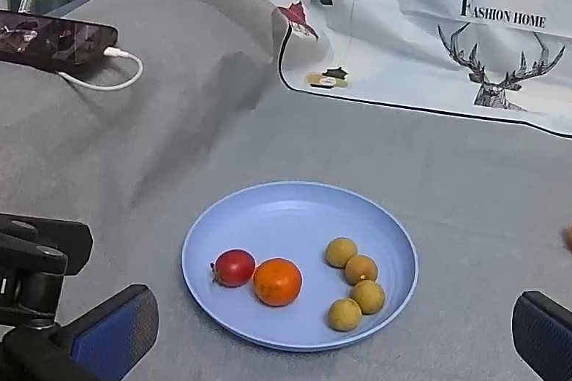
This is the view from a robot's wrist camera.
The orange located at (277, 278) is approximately 4.0 cm in width.
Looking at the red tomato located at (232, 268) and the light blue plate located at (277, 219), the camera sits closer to the red tomato.
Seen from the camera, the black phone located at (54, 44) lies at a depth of 44.7 cm.
